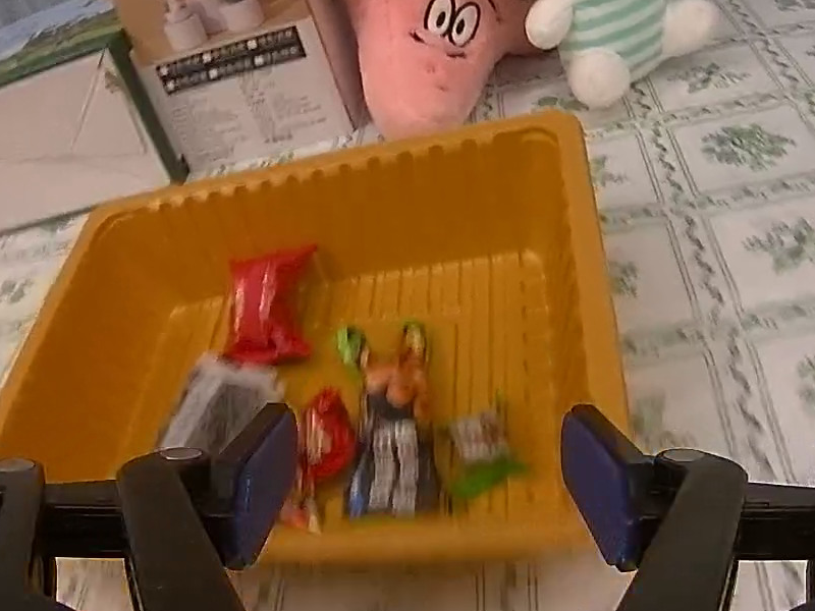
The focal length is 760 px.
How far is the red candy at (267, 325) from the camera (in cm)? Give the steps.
Actual size ~ 5.4 cm
Endpoints: (266, 365), (271, 254)
Apparent size = sqrt((271 - 266)**2 + (365 - 254)**2) = 111 px
Depth = focal length * actual size / apparent size = 760 * 5.4 / 111 = 37.0 cm
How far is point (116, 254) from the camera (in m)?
0.394
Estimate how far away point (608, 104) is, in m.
0.449
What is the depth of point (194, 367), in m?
0.347
